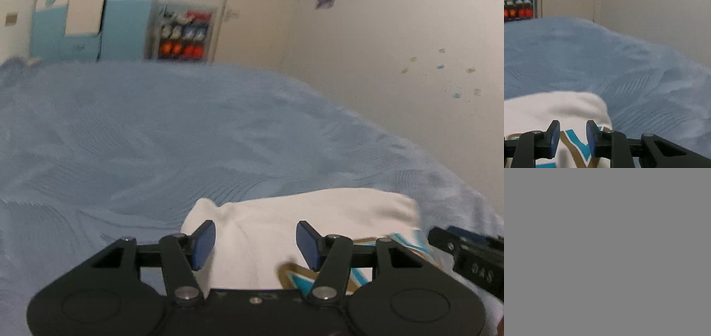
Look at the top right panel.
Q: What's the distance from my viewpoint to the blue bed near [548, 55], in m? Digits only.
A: 0.336
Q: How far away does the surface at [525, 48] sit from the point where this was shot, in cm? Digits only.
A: 37.3
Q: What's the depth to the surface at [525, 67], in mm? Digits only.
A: 286
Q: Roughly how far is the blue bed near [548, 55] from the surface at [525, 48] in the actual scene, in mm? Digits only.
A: 84
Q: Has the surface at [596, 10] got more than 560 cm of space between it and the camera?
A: No.
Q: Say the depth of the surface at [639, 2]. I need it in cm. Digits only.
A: 177.9
